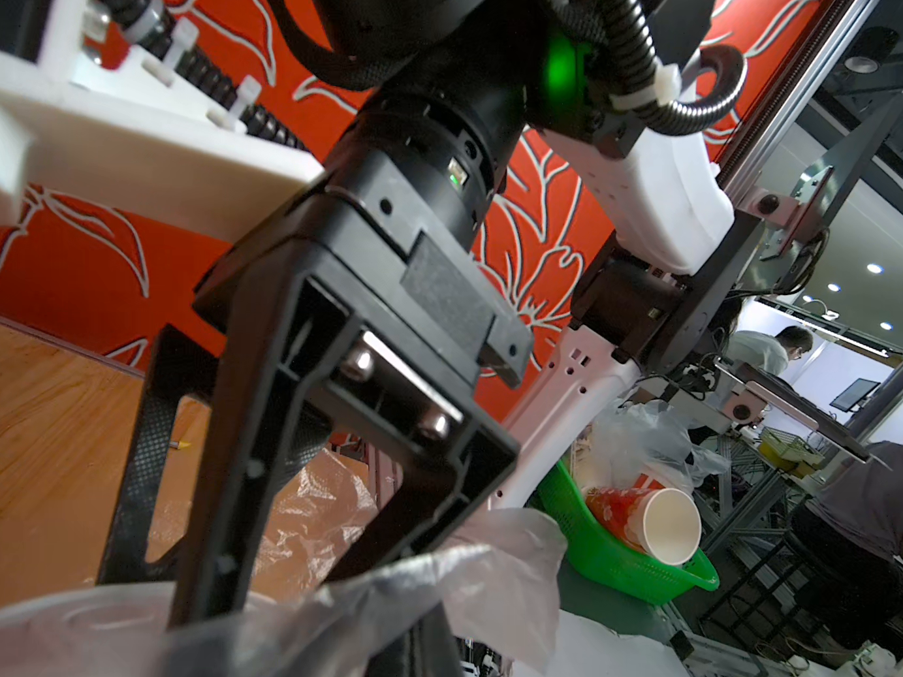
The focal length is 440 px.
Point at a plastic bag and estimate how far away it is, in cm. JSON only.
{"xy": [634, 441], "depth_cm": 71.4}
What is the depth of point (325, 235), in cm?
9.3
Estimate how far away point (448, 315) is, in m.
0.110
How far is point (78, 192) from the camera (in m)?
0.104
